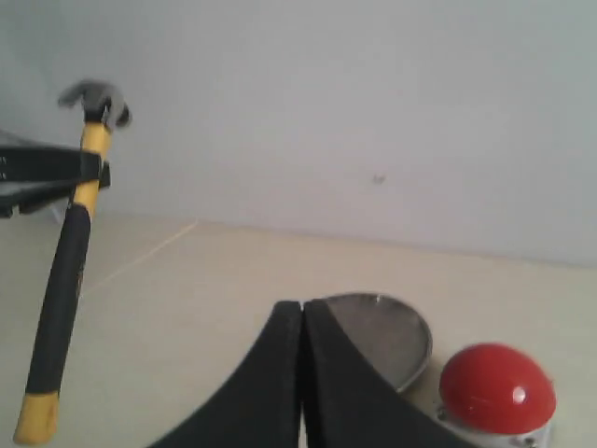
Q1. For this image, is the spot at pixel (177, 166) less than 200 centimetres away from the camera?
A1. yep

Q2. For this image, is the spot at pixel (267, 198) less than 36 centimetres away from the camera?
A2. nope

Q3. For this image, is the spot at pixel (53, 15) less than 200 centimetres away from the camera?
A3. yep

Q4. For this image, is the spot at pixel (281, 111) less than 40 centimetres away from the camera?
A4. nope

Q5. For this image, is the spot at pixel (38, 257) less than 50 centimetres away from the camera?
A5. nope

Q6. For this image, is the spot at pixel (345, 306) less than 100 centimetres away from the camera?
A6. yep

